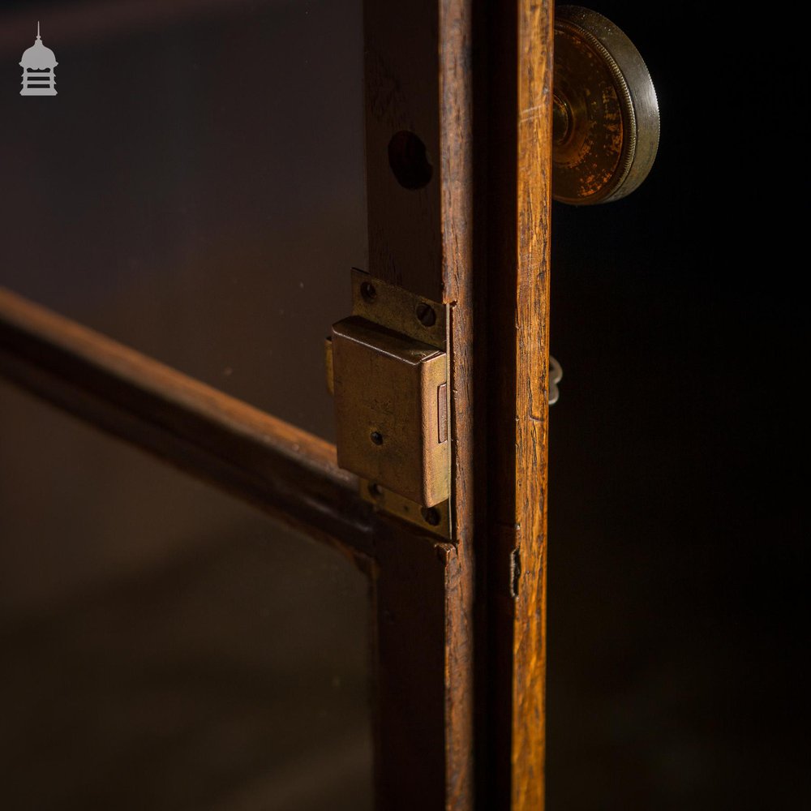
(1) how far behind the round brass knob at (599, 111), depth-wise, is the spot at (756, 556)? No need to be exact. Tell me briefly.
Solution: Close to 8 centimetres.
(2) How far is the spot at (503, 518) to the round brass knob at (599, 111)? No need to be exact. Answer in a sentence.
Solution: The distance is about 10 centimetres.
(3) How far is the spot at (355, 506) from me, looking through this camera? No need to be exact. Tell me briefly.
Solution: Approximately 44 centimetres.
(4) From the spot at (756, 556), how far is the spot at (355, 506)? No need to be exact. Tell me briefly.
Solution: approx 12 centimetres
